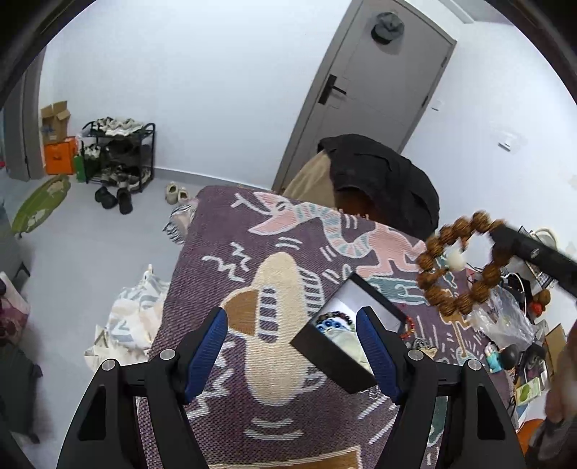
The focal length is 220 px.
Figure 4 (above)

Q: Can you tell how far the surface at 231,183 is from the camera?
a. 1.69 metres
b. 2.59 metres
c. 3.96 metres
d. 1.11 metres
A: a
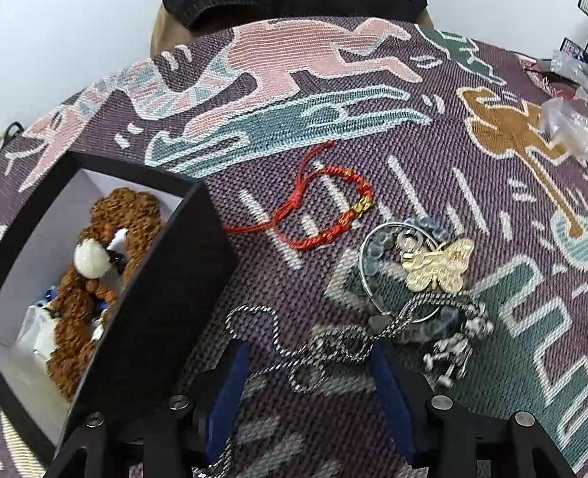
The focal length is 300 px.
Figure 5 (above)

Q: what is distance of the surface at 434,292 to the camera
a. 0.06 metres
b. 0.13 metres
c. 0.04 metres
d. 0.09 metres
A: b
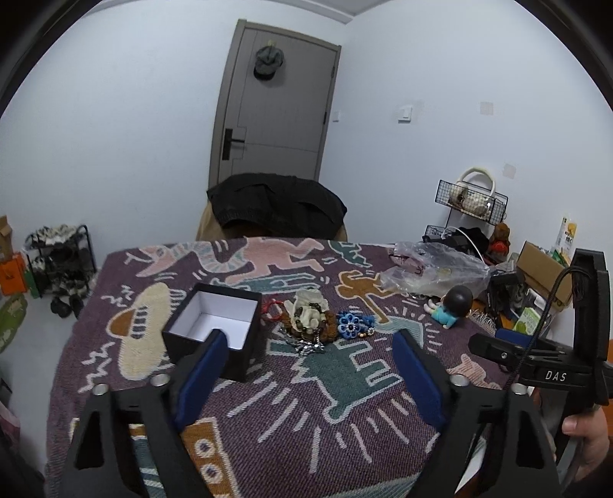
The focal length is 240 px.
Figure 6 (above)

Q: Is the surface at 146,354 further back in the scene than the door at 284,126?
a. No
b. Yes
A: a
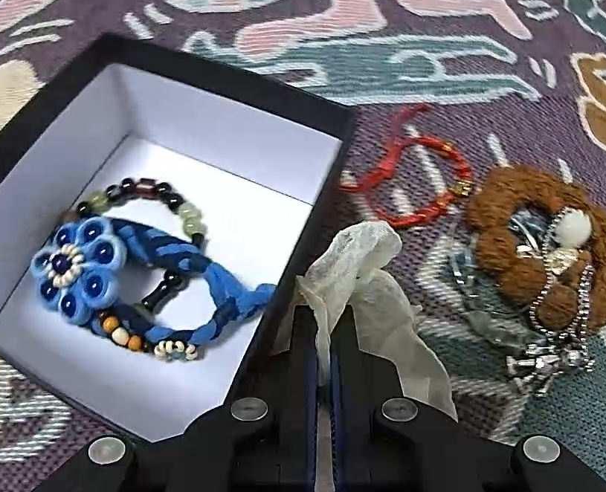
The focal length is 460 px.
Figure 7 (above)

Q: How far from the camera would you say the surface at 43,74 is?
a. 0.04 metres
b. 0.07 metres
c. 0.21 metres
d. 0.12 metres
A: c
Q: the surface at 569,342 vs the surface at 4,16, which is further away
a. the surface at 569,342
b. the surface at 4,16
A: b
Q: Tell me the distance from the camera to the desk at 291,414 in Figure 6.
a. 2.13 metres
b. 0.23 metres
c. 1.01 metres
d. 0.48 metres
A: b
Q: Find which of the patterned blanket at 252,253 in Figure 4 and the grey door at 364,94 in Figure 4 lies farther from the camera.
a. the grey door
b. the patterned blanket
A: a
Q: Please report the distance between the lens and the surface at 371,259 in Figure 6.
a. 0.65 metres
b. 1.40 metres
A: a
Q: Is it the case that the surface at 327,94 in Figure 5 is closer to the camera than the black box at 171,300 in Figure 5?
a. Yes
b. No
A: b
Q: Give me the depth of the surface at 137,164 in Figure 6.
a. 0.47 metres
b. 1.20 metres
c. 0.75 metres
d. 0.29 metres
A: b
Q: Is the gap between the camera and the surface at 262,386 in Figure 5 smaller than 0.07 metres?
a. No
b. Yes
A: a
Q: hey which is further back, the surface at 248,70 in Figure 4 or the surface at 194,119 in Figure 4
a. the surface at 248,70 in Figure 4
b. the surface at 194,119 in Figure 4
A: b
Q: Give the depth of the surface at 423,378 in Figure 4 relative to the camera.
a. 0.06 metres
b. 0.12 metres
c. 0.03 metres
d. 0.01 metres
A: a
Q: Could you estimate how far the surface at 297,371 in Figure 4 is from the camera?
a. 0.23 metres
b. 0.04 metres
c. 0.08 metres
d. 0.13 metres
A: a
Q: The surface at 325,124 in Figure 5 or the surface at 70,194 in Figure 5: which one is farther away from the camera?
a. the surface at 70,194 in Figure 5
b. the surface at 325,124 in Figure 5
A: b
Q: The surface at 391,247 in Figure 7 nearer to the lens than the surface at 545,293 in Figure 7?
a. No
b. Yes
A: b
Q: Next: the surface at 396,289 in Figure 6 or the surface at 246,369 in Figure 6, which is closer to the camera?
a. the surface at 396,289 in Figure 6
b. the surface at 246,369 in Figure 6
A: b
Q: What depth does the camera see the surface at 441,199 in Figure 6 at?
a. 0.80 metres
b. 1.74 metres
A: a
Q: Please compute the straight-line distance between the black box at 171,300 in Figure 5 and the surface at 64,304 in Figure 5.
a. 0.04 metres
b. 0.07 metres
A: b
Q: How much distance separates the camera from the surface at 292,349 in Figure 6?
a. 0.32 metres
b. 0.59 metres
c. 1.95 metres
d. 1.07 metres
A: a
